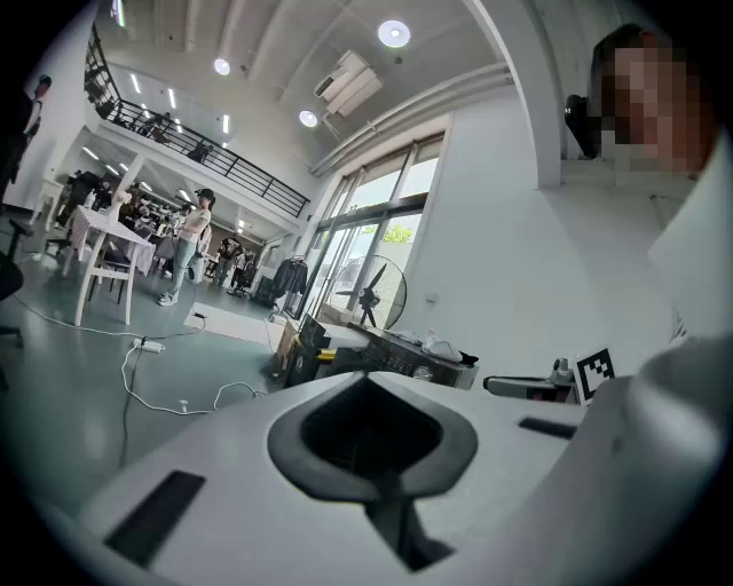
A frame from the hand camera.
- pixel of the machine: <395, 358>
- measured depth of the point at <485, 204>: 4 feet
